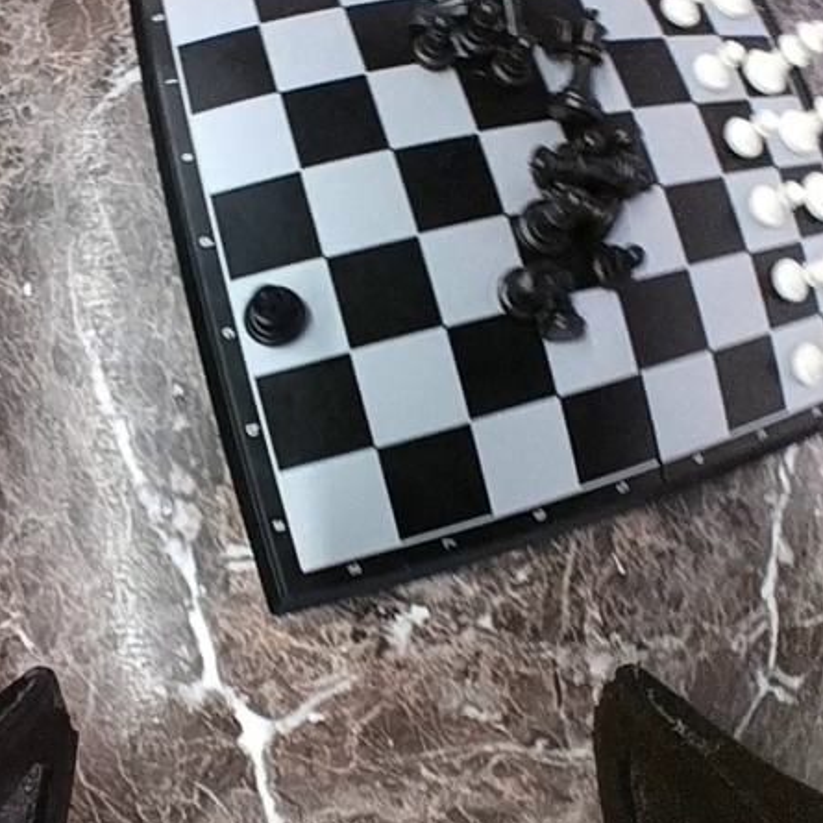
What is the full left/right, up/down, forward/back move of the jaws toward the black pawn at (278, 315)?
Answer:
1.7cm left / 2.5cm up / 12.2cm forward
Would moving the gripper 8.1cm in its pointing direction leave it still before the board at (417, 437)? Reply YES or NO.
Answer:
YES
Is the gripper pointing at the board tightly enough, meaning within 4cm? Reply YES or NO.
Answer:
YES
